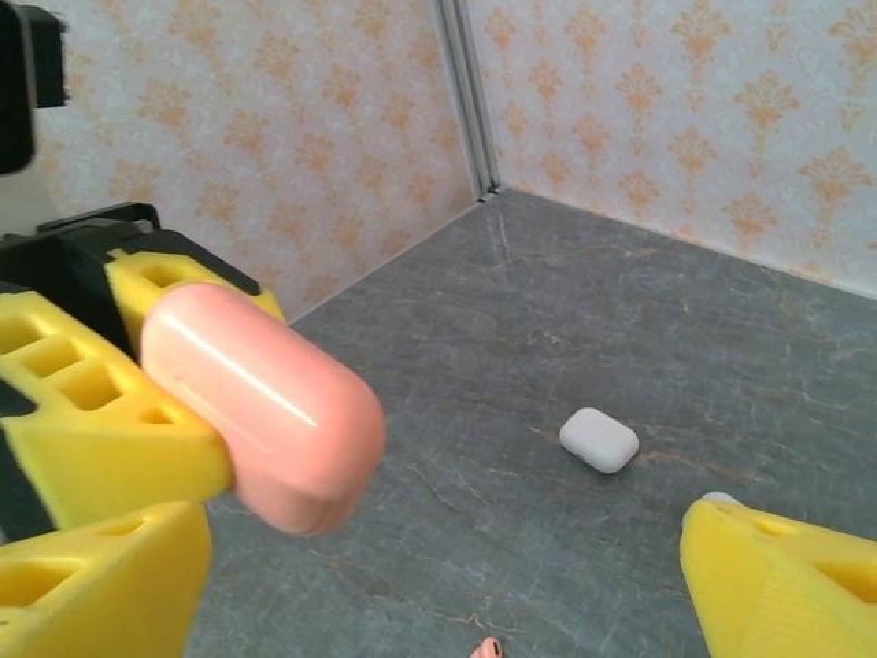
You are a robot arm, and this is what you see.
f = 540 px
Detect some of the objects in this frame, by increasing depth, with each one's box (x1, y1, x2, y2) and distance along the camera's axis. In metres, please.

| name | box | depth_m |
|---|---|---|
| small pink object | [141, 284, 385, 536] | 0.101 |
| white round object | [559, 409, 639, 474] | 0.433 |

